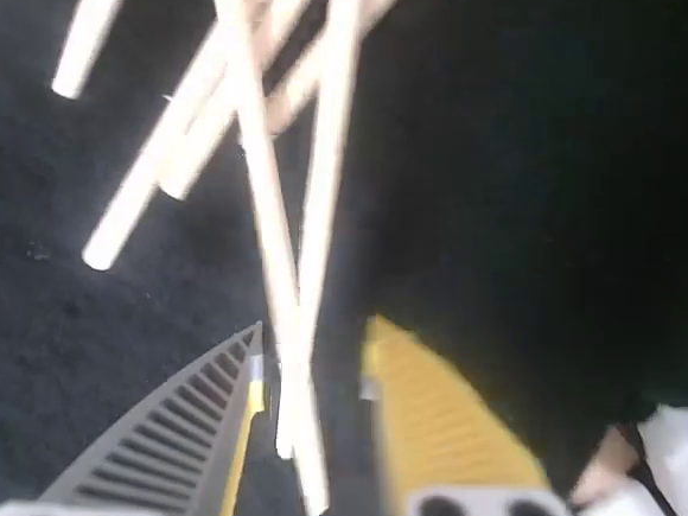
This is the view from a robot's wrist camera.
Along the camera's viewing axis, the spot at column 211, row 185 is 5 inches out.
The estimated depth of the spot at column 307, row 293 from the camera is 5 inches.
The range from the camera to the spot at column 114, row 496 is 3 inches.
The distance between the lens and the spot at column 217, row 223 is 5 inches.
The z-distance from the camera to the spot at column 630, row 39 is 5 inches.
Measured from the camera, the spot at column 430, row 483 is 3 inches away.
Taking depth into account, the spot at column 630, row 39 and the spot at column 217, row 223 are 4 inches apart.
The z-distance from the camera to the spot at column 411, row 400 is 4 inches.
